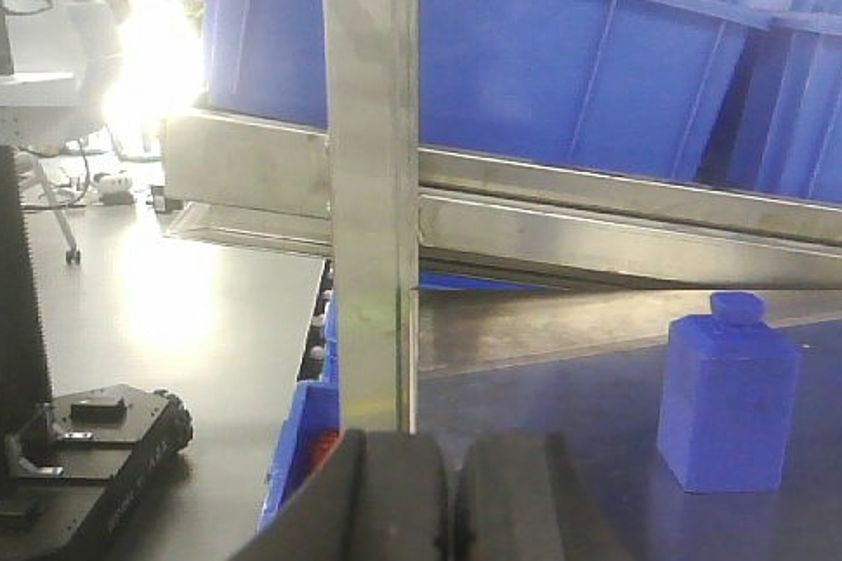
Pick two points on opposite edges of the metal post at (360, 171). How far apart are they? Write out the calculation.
Real span ≈ 6.1 cm
Edge pixels: (330, 171), (415, 171)
Span in pixels = 415 - 330 = 85 px
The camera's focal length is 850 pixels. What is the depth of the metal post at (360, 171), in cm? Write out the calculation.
Distance from the camera = focal length × real span / span in pixels = 850 × 6.1 / 85 = 61.0 cm
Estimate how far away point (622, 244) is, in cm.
66.6
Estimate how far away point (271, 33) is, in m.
0.675
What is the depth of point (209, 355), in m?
2.439
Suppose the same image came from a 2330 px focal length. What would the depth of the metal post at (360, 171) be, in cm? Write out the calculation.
Distance from the camera = focal length × real span / span in pixels = 2330 × 6.1 / 85 = 167.2 cm
